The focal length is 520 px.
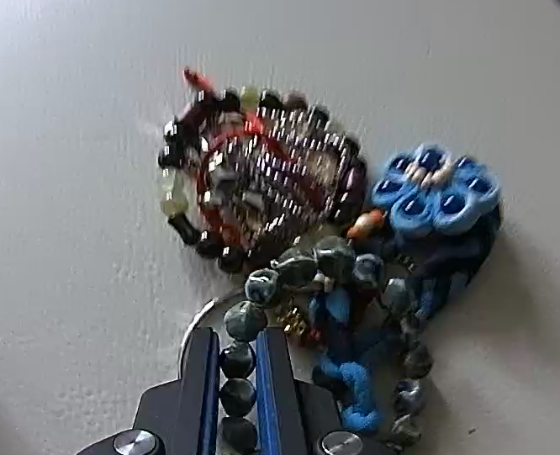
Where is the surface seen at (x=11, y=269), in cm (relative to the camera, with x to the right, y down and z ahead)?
(-7.7, 1.3, 13.4)

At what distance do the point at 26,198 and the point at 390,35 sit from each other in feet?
0.481

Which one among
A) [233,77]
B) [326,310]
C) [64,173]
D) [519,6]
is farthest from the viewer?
[519,6]

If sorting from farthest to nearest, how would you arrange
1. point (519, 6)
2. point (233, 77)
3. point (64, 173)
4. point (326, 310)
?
1. point (519, 6)
2. point (233, 77)
3. point (64, 173)
4. point (326, 310)

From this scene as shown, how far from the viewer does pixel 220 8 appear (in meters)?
0.189

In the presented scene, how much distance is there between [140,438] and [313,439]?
0.028m

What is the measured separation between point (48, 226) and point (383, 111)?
0.116 meters

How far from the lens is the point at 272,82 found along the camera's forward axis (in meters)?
0.174

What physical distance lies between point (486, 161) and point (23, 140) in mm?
157

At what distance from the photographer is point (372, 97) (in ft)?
0.579

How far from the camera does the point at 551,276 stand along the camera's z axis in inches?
6.00

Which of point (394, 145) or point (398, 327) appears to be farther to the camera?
point (394, 145)

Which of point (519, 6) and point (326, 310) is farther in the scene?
point (519, 6)

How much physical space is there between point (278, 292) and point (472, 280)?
0.062 meters

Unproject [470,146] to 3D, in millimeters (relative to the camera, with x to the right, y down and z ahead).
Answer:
(67, -28, 172)

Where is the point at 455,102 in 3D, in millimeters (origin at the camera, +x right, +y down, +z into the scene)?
(65, -45, 180)

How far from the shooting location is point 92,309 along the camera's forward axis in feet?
0.436

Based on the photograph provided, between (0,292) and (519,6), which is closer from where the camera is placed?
(0,292)

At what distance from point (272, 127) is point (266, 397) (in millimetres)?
86

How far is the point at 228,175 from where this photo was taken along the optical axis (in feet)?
0.461

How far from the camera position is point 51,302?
132 mm

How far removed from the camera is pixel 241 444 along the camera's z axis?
0.380 ft

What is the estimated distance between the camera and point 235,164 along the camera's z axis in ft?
0.464
